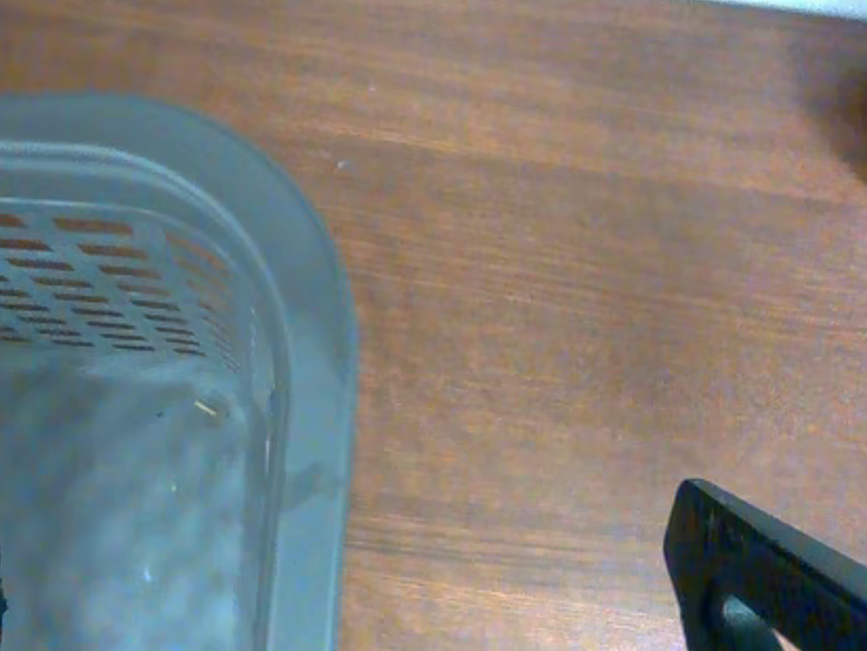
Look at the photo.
the grey basket near (9,301) ahead of fingertips along the tool axis (cm):
21.5
the grey basket near (9,301) sideways correction (cm; count right as positive):
-15.5
